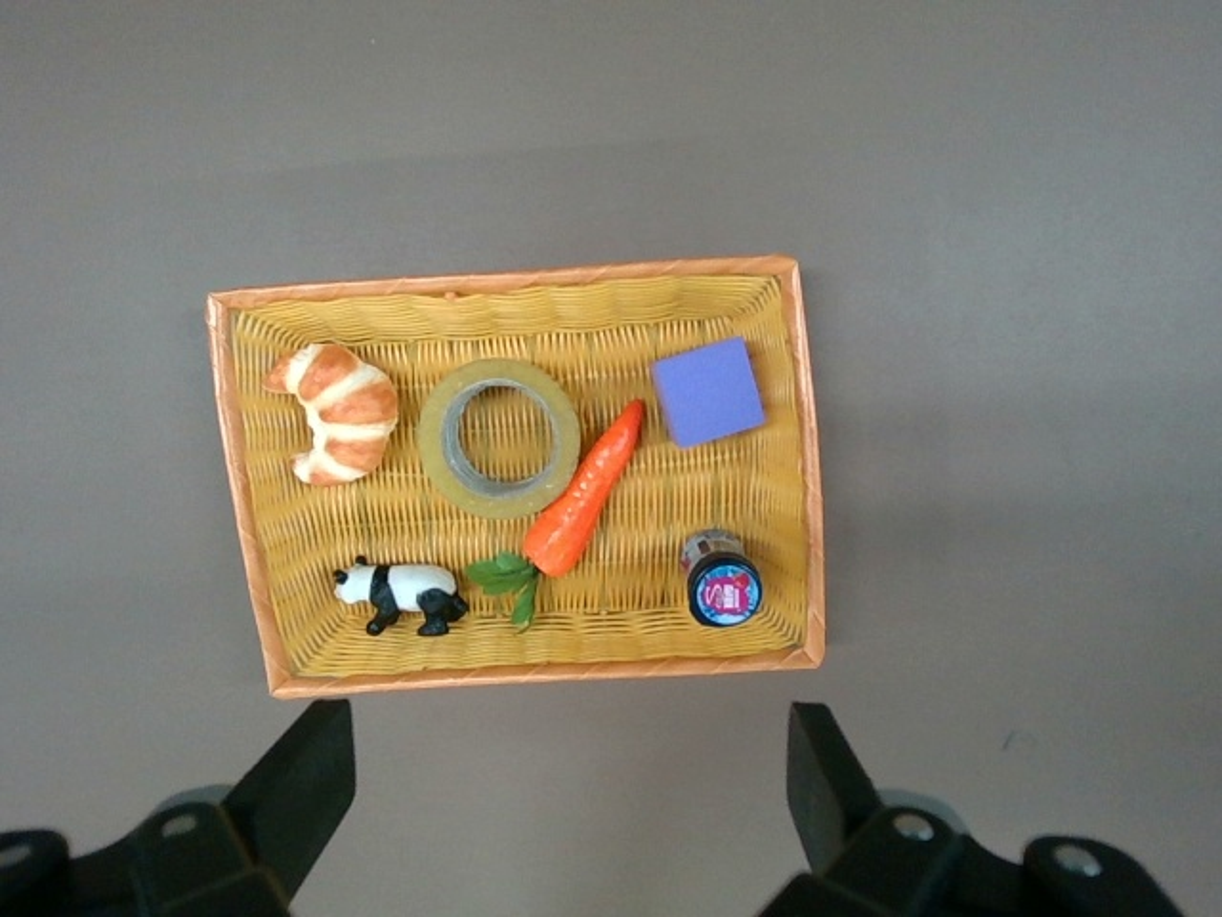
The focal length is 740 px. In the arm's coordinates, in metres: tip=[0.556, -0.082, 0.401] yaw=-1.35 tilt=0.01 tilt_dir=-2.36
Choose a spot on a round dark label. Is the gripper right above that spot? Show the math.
Round dark label: pixel (722, 595)
Going straight down, the gripper lands at: (601, 504)
Error right in the image ≈ 0.079 m
Error up in the image ≈ -0.053 m
Image right, in the arm's axes = (cos(yaw), sin(yaw)) = (cos(-1.35), sin(-1.35)) = (0.219, -0.976)
Image up, in the arm's axes = (-sin(yaw), cos(yaw)) = (0.976, 0.219)
Move = error right × image right + error up × image up = 0.079 × (0.219, -0.976) + (-0.053) × (0.976, 0.219) = (-0.034, -0.089) m
New position = tip + move = (0.556, -0.082) + (-0.034, -0.089) = (0.522, -0.171) m
Distance to move = √((-0.034)² + (-0.089)²) = 0.095 m
Lined up (within 0.02 m)? 0.095 ≥ 0.02, so no
